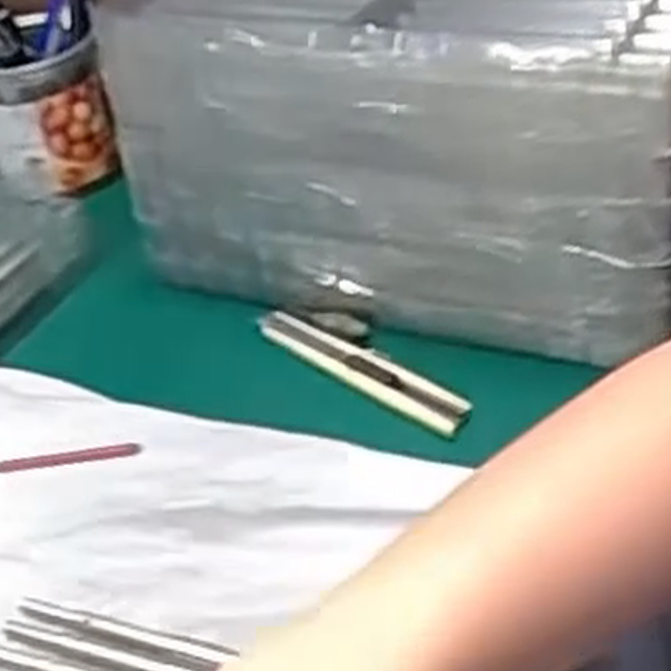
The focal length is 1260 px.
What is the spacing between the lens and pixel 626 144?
48.1 cm

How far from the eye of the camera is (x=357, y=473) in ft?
1.67

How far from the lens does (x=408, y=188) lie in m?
0.54

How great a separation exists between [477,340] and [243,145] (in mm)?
138

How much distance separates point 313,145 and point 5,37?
224 mm

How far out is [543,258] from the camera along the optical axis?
0.53m

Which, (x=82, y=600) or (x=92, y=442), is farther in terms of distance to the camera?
(x=92, y=442)

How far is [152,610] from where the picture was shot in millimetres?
479

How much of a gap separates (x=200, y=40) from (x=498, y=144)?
145mm

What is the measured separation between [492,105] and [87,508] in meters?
0.23

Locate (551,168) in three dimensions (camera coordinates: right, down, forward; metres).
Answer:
(0.086, -0.067, 0.502)

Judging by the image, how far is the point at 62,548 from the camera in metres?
0.51

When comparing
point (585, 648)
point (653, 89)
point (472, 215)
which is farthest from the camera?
point (472, 215)

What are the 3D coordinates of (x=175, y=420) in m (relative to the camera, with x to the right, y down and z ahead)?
(-0.070, 0.037, 0.554)

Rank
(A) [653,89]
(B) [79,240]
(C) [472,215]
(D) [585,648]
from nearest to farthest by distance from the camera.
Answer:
(D) [585,648] < (A) [653,89] < (C) [472,215] < (B) [79,240]

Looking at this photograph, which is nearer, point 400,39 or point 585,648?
point 585,648

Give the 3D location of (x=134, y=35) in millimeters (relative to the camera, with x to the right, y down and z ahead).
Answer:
(-92, -137, 567)

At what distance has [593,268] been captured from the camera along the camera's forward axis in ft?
1.70

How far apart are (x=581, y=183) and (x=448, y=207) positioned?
0.206 ft

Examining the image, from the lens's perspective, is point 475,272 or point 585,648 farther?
point 475,272

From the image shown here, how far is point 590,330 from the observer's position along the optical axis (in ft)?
1.77

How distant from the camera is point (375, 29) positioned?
0.52 metres

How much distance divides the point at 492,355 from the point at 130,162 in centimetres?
19.8
